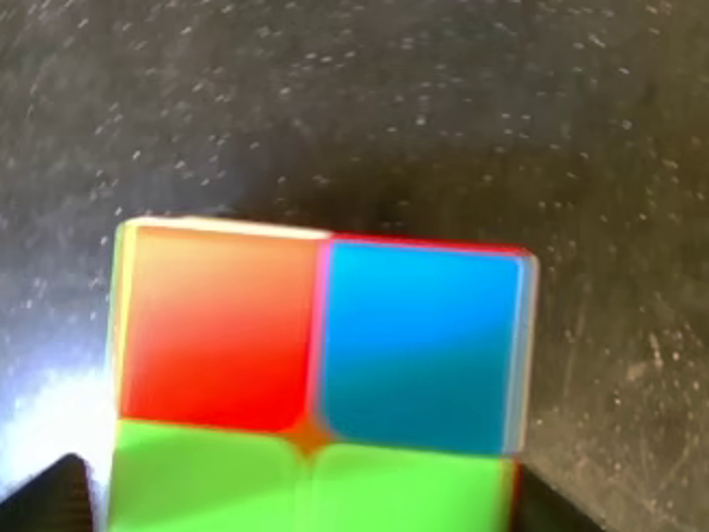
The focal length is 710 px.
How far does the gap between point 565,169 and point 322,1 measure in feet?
0.183

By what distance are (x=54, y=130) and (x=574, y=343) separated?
0.107m

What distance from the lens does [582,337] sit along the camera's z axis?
136mm

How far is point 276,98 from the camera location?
134 mm

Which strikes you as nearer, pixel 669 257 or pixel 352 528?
pixel 352 528

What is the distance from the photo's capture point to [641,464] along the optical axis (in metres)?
0.136

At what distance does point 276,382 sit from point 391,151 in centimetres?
6.5

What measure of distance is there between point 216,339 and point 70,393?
6.7cm

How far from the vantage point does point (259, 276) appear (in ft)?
0.272

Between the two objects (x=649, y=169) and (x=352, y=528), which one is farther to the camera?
(x=649, y=169)

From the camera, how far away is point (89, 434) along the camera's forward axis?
13.4cm

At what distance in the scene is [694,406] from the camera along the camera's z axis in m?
0.136

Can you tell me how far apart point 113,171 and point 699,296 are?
0.370 ft

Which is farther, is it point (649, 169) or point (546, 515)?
point (649, 169)

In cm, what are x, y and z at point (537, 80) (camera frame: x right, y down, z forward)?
(3.4, -3.5, 13.5)

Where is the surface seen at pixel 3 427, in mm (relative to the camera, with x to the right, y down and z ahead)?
(-69, 32, 134)

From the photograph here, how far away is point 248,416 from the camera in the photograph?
8.2cm

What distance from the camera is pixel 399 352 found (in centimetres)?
8.3

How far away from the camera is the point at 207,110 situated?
0.438 ft

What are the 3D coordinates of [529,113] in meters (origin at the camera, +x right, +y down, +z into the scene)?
(0.032, -0.029, 0.135)

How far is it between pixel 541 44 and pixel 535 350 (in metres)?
0.057
